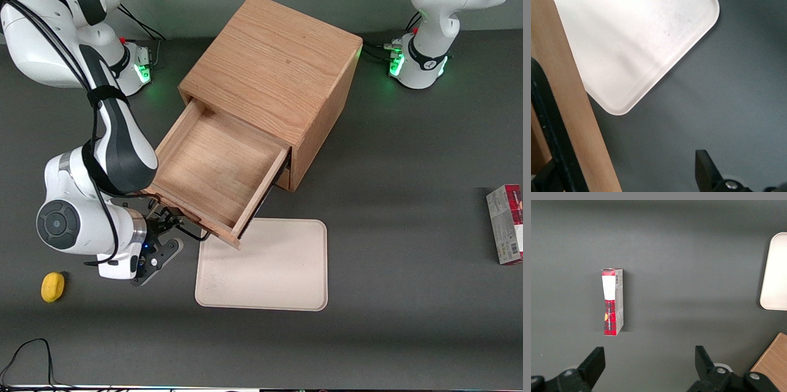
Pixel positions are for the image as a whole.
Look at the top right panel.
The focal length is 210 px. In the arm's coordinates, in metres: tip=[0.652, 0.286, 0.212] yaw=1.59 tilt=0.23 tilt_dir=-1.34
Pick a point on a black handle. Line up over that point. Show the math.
Black handle: pixel (547, 120)
Spot straight below the gripper: (667, 89)
Offset right in the image: about -0.031 m
Offset up in the image: about 0.041 m, ignoring height (the point only appears below the landing spot because of the viewpoint)
Image right, in the arm's axes = (cos(yaw), sin(yaw)) = (cos(1.59), sin(1.59)) = (-0.019, 1.000)
Image up, in the arm's axes = (-sin(yaw), cos(yaw)) = (-1.000, -0.019)
Move = offset right * image right + offset up * image up = -0.031 * (-0.019, 1.000) + 0.041 * (-1.000, -0.019) = (-0.040, -0.032) m
Goal = tip + move = (0.652, 0.286) + (-0.040, -0.032) = (0.612, 0.254) m
Distance to move = sqrt((-0.040)^2 + (-0.032)^2) = 0.051 m
Lined up before the move (within 0.02 m)? 0.051 >= 0.02, so no
